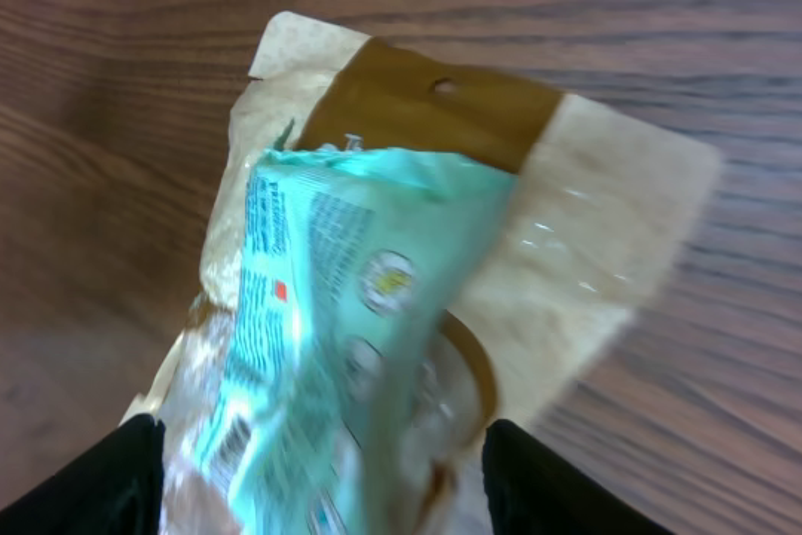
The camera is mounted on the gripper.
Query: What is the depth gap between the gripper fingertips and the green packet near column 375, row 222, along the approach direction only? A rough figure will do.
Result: 3 cm
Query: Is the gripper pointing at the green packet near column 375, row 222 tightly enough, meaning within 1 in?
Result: no
